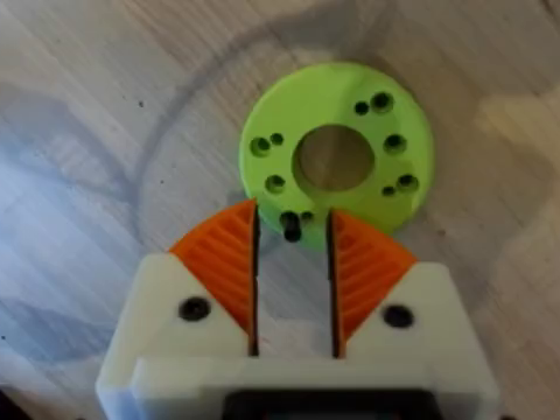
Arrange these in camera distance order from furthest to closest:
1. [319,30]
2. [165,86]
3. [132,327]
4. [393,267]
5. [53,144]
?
[53,144] → [165,86] → [319,30] → [393,267] → [132,327]

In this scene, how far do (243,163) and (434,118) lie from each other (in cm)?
9.2

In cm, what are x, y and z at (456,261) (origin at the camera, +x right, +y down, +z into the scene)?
(9.2, 2.7, 22.2)

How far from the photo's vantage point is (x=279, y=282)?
24.4 centimetres

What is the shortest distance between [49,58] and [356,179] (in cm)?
16.7

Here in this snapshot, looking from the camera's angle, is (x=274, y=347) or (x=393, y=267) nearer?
(x=393, y=267)

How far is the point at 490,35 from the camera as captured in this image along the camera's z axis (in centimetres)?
18.2

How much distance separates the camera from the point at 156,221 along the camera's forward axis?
242mm

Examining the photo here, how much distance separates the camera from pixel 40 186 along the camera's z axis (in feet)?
0.809

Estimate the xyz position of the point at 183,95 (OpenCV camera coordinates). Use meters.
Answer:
(-0.048, -0.058, 0.213)

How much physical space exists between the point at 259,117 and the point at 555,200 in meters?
0.147

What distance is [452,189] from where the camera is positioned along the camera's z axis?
8.22 inches

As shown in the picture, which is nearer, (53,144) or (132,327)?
(132,327)

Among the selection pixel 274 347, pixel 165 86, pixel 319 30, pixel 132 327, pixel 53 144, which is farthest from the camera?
pixel 274 347

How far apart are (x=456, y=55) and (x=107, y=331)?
0.257m

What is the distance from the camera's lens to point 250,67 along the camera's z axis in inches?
8.00

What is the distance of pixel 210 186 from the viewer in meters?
0.229

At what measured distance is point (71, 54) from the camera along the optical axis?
215mm

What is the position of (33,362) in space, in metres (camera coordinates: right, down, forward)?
(-0.171, 0.106, 0.300)

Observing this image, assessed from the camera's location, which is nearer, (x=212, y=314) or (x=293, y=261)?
(x=212, y=314)

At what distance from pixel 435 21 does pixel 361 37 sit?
32mm

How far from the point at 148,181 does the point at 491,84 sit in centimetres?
17.7

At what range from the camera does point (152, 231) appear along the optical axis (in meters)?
0.246
